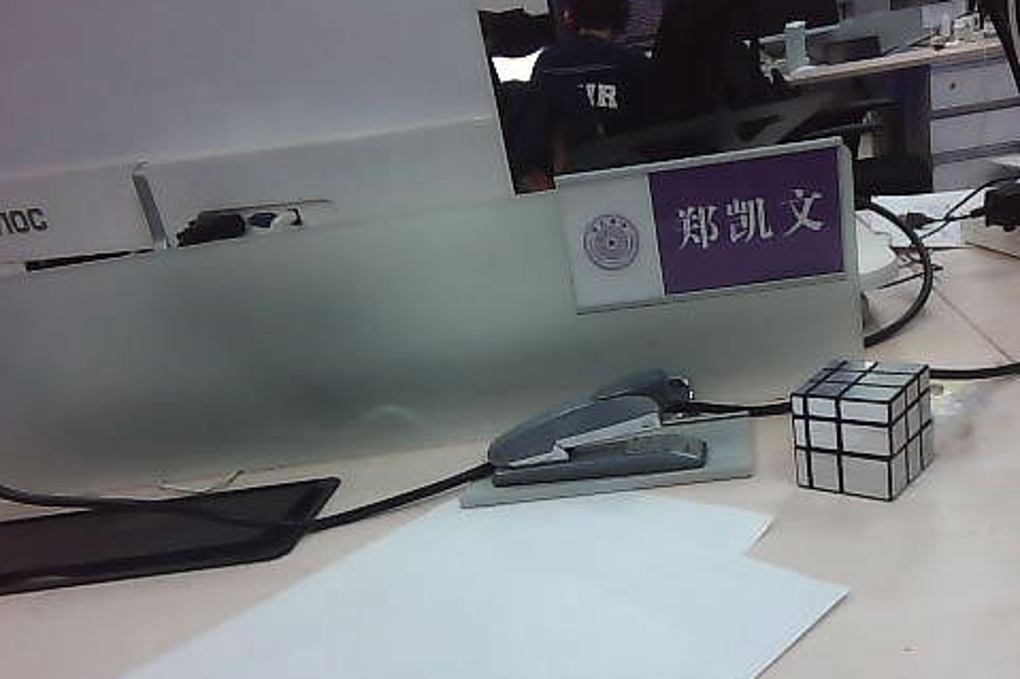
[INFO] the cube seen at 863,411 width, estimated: 0.076 m.
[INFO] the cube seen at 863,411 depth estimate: 0.510 m.
